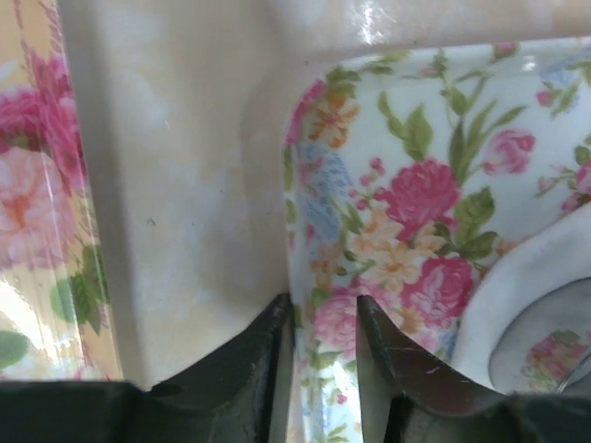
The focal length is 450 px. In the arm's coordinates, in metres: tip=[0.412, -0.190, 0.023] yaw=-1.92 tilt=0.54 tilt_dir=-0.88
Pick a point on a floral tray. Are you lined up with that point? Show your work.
Floral tray: pixel (455, 144)
Spot straight below the gripper: (318, 301)
Error right in the image ~ 0.045 m
Error up in the image ~ 0.052 m
Image right, in the arm's axes = (cos(yaw), sin(yaw)) = (cos(-1.92), sin(-1.92)) = (-0.342, -0.940)
Image up, in the arm's axes = (-sin(yaw), cos(yaw)) = (0.940, -0.342)
Move = error right * image right + error up * image up = 0.045 * (-0.342, -0.940) + 0.052 * (0.940, -0.342) = (0.033, -0.060) m
Goal = tip + move = (0.412, -0.190) + (0.033, -0.060) = (0.445, -0.250) m
Distance to move = sqrt(0.033**2 + (-0.060)**2) = 0.068 m
Lined up (within 0.02 m)? 0.068 >= 0.02, so no
